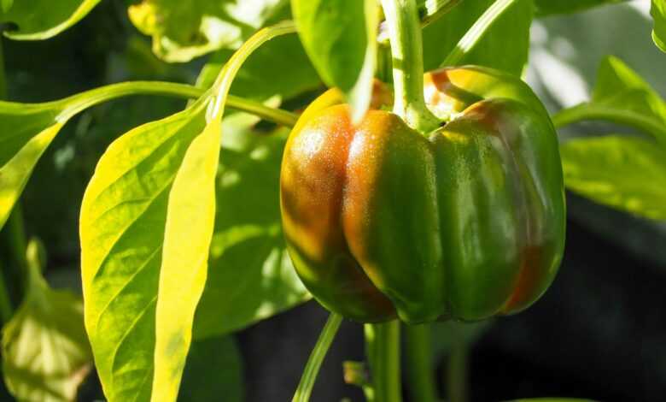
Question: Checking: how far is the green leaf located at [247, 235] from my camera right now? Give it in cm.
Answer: 57.8cm.

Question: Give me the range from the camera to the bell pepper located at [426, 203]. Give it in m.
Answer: 0.440m.

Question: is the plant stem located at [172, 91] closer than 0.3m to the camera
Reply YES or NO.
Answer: NO.

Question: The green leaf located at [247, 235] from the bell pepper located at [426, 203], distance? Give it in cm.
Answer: 15.0cm.

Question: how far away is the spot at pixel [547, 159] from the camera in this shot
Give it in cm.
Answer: 45.6cm.

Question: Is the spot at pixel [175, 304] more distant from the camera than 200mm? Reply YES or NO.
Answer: YES.

